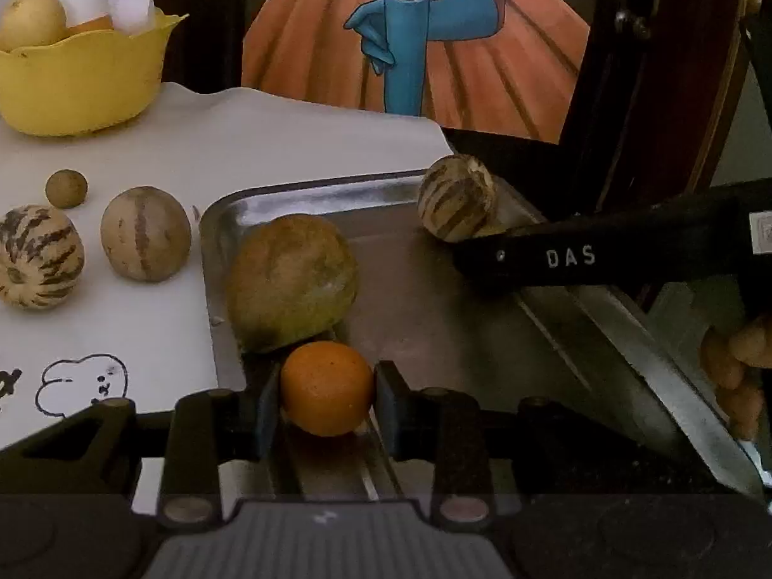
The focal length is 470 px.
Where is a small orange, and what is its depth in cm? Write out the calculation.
Position in the image: (327, 384)
Endpoints: (327, 341), (327, 436)
Apparent span = 436 - 341 = 95 px
Real span ≈ 3.0 cm
Distance from the camera = focal length * real span / apparent span = 470 * 3.0 / 95 = 14.8 cm
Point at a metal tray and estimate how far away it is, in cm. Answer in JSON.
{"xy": [580, 347], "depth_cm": 20.8}
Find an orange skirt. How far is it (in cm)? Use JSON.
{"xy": [510, 81], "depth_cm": 74.0}
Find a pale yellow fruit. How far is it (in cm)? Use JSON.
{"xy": [35, 18], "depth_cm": 27.0}
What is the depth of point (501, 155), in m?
0.82
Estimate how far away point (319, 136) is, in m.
0.43
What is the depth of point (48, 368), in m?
0.17
